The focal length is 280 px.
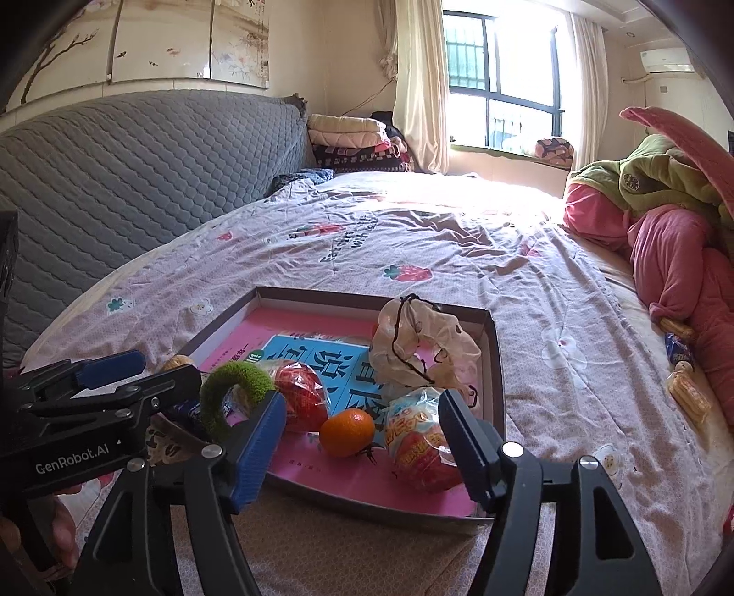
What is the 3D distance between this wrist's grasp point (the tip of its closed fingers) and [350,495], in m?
0.09

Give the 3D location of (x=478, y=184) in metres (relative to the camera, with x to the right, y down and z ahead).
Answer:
(0.539, -0.642, 1.143)

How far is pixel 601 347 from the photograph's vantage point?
26.6 centimetres

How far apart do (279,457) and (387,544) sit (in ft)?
0.33

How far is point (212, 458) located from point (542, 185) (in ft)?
10.22

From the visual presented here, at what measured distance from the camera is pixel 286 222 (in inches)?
25.76

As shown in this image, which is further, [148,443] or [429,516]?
[148,443]

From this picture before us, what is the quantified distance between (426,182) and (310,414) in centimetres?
121.8

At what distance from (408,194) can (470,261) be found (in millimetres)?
522

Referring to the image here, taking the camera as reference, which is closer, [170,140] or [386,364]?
[386,364]

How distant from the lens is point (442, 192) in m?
0.92

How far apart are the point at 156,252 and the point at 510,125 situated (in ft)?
11.99

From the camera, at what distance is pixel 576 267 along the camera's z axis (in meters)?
0.41

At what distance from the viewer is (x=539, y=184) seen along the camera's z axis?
2175 millimetres

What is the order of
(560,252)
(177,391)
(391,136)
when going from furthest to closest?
(391,136) > (560,252) > (177,391)

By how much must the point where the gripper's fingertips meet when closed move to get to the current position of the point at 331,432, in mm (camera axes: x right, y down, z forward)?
(-23, 38, 49)

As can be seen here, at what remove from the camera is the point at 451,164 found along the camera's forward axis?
233.1 cm

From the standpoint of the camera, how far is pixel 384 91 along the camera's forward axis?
199.3 cm

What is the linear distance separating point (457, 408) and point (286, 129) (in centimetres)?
171.4

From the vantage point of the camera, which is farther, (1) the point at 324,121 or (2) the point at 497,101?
(2) the point at 497,101

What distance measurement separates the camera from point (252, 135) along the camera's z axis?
1.04 m

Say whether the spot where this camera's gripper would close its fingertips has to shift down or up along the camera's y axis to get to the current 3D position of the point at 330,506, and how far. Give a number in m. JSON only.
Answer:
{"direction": "down", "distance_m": 0.079}

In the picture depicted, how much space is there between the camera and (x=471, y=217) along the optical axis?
0.65 metres

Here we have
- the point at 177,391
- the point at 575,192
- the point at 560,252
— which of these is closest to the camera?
the point at 177,391

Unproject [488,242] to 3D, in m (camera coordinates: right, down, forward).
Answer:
(0.261, -0.166, 0.537)

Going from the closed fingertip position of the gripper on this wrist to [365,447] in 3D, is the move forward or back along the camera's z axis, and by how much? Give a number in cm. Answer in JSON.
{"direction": "forward", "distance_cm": 5.0}

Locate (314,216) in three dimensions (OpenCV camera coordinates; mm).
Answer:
(-133, -276, 699)
